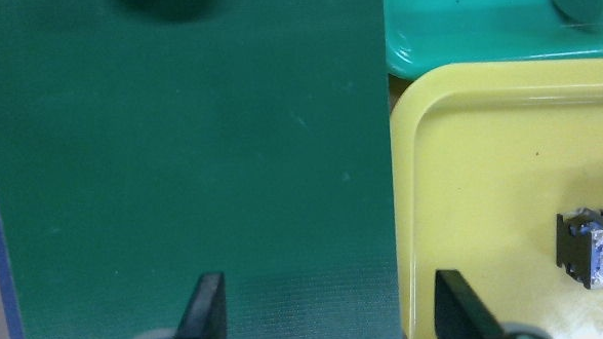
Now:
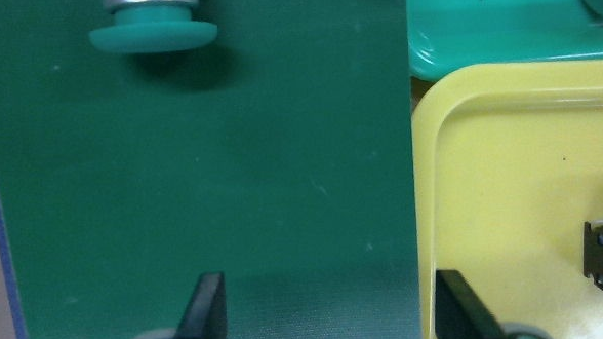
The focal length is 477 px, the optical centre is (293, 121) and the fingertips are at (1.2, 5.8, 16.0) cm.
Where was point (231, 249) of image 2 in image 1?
[223, 242]
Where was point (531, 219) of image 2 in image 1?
[507, 212]
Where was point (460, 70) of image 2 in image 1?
[438, 69]
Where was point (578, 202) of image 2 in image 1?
[552, 195]
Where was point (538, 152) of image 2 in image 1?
[513, 147]
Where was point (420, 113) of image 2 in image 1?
[399, 111]
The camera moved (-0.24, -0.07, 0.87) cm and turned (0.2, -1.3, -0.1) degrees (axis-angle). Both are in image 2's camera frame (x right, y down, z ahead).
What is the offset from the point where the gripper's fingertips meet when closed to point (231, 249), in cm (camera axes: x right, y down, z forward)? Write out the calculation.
Same point in image 1: (223, 242)
Lens distortion: small
With the camera's turn undone = (223, 242) rotated by (-0.2, 1.3, 0.1) degrees = (234, 243)
Parallax in y = 243 - 249 = -6 px, too small to triangulate
Depth by eye ≈ 17.8 cm
Right of the camera = (x - centre x) * depth / focal length = (231 - 293) * 17.8 / 477 = -2.3 cm
Down from the camera = (y - centre y) * depth / focal length = (249 - 121) * 17.8 / 477 = 4.8 cm
From the fingertips = (right, down, depth) - fingertips = (-2.3, 4.8, 17.8) - (1.2, 5.8, 16.0) = (-3.5, -1.0, 1.8) cm
If I closed now, would that point be between the fingertips? no
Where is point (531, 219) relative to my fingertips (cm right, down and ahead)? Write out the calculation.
Same point in image 1: (507, 212)
Lens distortion: small, but the shift is too small to rely on once the turn is undone
Depth by eye ≈ 25.7 cm
Right of the camera = (x - centre x) * depth / focal length = (531 - 293) * 25.7 / 477 = 12.8 cm
Down from the camera = (y - centre y) * depth / focal length = (219 - 121) * 25.7 / 477 = 5.3 cm
From the fingertips = (right, down, depth) - fingertips = (12.8, 5.3, 25.7) - (1.2, 5.8, 16.0) = (11.6, -0.5, 9.7) cm
If I closed now, would that point be between the fingertips? no
